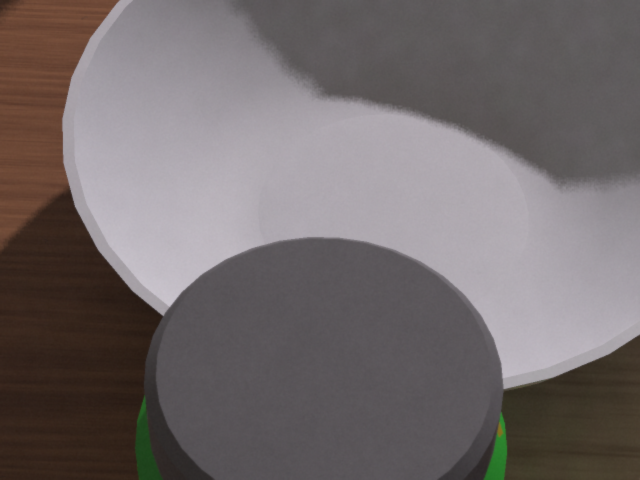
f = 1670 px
camera to the bowl at (377, 150) distance pls
A: 0.50m
B: 0.25m
A
Please determine whether point (280, 171) is closer to the camera than point (382, 421).
A: No
B: Yes
A
Quick one: depth of point (161, 131)?
A: 0.13m
B: 0.25m
C: 0.48m
C
Looking at this photo, is point (476, 284) or point (104, 4) farther from where the picture was taken?
A: point (104, 4)
B: point (476, 284)
A
What's the depth to point (638, 269)?
A: 0.21m
B: 0.45m
C: 0.10m
B
